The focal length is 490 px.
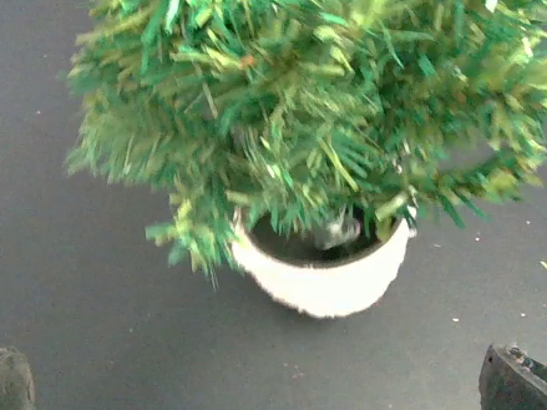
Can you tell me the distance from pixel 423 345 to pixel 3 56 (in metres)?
0.490

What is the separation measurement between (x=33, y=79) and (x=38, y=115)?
0.053 meters

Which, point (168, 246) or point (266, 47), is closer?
point (266, 47)

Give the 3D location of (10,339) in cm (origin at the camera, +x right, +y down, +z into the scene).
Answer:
(-18.6, 9.5, 33.8)

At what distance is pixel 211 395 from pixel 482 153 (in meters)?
0.296

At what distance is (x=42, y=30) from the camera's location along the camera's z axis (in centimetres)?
52.4

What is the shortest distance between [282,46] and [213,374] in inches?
9.60

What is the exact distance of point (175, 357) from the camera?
0.332 metres

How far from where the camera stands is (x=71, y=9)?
54.5 centimetres

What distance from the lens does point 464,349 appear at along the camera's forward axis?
1.097 feet

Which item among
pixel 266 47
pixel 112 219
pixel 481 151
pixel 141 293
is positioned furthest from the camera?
pixel 481 151

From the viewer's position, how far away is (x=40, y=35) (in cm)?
52.1

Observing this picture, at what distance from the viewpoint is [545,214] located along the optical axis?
39.2cm

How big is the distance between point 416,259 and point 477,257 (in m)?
0.046

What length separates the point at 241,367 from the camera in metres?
0.328

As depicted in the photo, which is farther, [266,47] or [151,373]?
[151,373]

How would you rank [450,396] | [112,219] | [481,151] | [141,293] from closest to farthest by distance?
1. [450,396]
2. [141,293]
3. [112,219]
4. [481,151]

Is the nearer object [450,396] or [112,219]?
[450,396]

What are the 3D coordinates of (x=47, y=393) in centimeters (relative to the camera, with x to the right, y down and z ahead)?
(-15.0, 12.5, 31.8)

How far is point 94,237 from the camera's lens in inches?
15.06

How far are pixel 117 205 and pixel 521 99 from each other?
321mm

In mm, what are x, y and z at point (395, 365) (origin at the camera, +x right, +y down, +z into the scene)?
(81, 107, 328)

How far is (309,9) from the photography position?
0.475 ft
